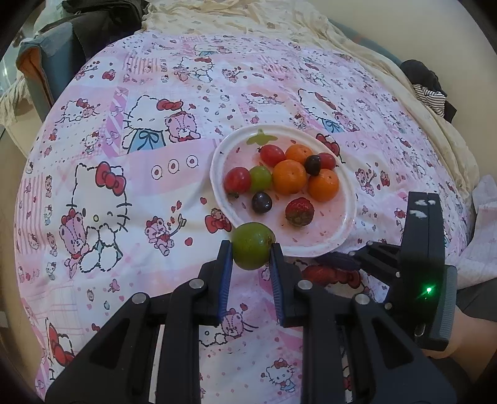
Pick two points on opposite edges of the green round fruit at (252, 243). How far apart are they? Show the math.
Real size ≈ 3.1 cm
Edges: (250, 222), (256, 269)
Size in pixels = √((256 − 250)² + (269 − 222)²) = 47 px
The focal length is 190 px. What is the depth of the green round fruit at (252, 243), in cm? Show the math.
Distance = focal length × real size / size in pixels = 190 × 3.1 / 47 = 12.5 cm
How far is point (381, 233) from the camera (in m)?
0.237
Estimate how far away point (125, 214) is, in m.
0.175
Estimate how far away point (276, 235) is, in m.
0.210
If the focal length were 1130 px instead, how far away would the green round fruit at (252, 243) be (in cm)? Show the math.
Distance = focal length × real size / size in pixels = 1130 × 3.1 / 47 = 74.5 cm
